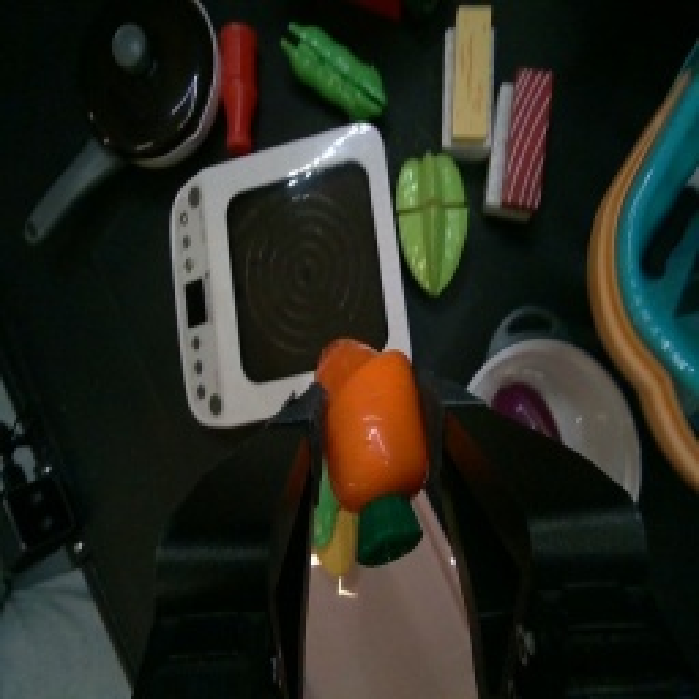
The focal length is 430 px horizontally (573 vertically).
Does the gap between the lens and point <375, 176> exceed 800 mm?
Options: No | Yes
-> No
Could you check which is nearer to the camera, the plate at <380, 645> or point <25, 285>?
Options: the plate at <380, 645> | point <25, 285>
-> the plate at <380, 645>
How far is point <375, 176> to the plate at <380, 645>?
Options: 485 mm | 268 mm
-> 268 mm
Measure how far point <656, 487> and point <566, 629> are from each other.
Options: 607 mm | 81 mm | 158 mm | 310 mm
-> 310 mm
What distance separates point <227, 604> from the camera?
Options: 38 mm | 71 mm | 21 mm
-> 71 mm
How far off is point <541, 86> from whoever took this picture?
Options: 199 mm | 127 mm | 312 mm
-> 312 mm
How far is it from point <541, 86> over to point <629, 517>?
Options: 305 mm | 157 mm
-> 305 mm
